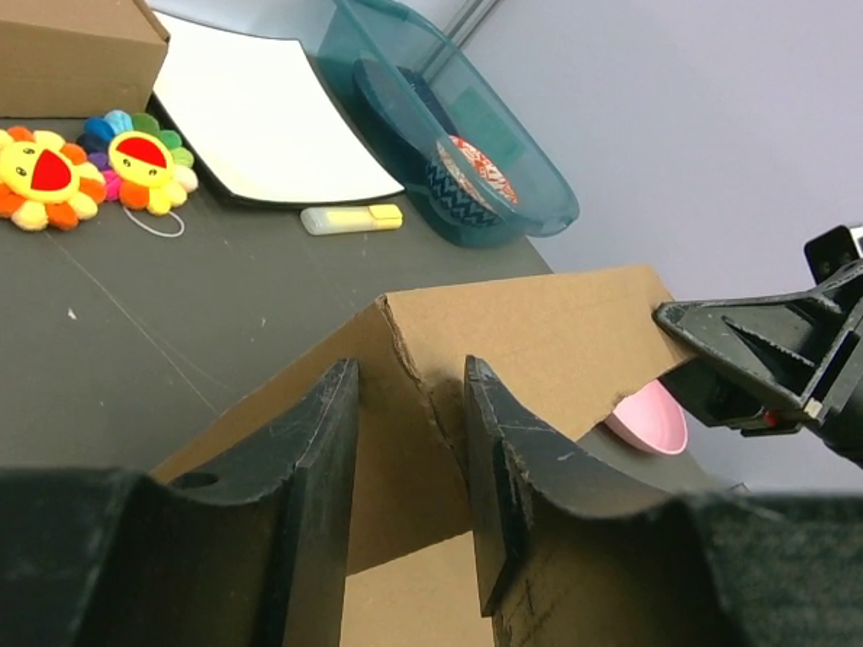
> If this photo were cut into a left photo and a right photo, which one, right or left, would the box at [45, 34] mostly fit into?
left
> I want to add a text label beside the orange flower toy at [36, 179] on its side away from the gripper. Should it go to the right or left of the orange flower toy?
left
